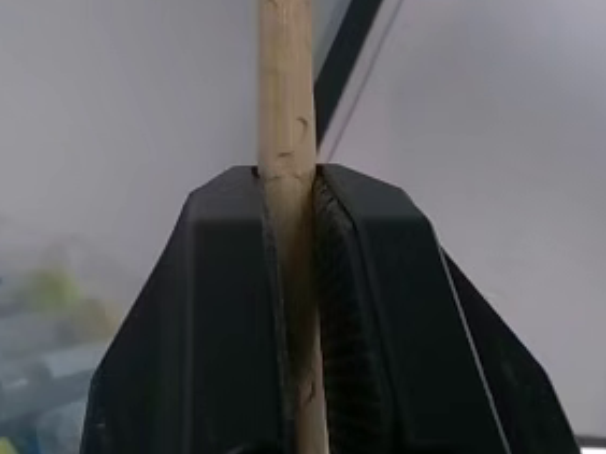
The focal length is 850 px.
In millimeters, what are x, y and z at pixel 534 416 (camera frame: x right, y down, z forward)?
(17, 14, 67)

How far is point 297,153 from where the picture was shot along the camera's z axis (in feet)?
0.306

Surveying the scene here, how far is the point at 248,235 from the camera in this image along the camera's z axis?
75mm

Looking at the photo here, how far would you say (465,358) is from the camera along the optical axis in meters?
0.068

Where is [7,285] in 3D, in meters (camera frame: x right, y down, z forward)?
(-0.171, 0.034, 0.487)

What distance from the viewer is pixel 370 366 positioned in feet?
0.223

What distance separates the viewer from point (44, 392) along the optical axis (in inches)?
16.10

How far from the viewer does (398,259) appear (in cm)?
7.5

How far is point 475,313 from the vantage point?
0.073m

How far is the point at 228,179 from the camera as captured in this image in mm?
90

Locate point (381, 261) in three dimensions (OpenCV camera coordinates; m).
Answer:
(0.006, 0.003, 0.074)

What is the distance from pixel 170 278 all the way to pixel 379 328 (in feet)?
0.058

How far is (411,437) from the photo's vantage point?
2.49 inches
